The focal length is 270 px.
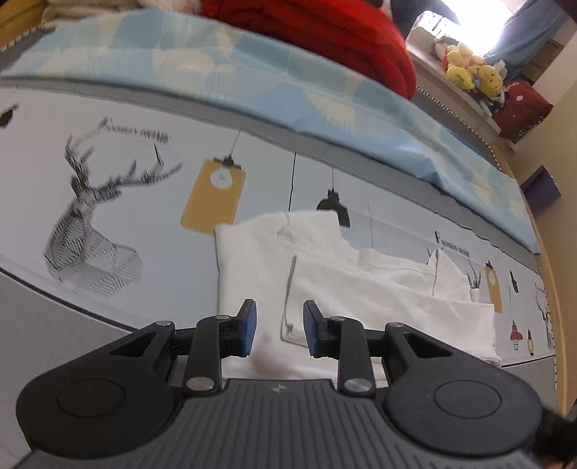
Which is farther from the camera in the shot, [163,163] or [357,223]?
[357,223]

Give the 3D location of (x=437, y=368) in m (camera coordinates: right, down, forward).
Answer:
(0.044, 0.036, 0.060)

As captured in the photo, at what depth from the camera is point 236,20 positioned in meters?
0.45

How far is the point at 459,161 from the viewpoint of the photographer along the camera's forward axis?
64.2cm

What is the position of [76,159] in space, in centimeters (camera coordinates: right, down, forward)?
(-27.6, -11.1, 27.1)

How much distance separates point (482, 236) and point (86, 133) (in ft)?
2.81

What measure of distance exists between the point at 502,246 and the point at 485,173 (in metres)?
0.28

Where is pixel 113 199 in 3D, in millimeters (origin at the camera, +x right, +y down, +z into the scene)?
(-200, -50, 271)

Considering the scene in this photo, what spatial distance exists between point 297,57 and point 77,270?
0.57m

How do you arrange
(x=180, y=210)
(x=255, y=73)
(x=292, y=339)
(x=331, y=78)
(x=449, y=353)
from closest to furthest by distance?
(x=449, y=353), (x=292, y=339), (x=180, y=210), (x=255, y=73), (x=331, y=78)

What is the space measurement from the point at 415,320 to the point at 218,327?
332 mm

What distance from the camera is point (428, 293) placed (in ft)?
1.25

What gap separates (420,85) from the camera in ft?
3.05

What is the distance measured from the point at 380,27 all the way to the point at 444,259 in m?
0.52

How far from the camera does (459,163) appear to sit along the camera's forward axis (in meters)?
0.64

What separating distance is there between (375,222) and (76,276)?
0.42m

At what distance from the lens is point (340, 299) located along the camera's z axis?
311 mm

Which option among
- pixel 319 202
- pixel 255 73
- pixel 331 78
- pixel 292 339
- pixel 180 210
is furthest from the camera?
pixel 331 78

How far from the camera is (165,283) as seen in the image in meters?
0.25

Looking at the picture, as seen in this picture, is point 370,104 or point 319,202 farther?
point 370,104

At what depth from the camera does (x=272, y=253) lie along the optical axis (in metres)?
0.31

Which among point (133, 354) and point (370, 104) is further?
point (370, 104)

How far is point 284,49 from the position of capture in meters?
0.48
